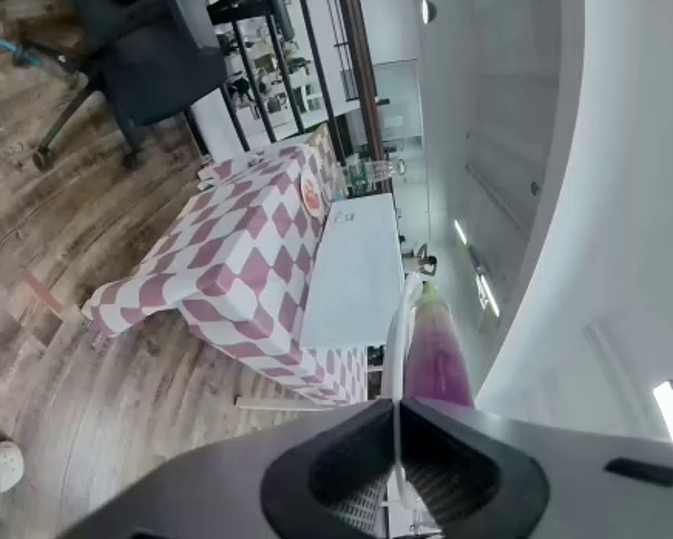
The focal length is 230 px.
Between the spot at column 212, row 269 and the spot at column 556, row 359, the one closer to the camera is the spot at column 212, row 269.
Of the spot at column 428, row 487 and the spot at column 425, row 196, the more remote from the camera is the spot at column 425, row 196.
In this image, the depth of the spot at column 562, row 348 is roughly 2.27 metres.
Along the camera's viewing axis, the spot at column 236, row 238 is 0.42 metres out.
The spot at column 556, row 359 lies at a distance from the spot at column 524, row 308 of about 1.93 metres.
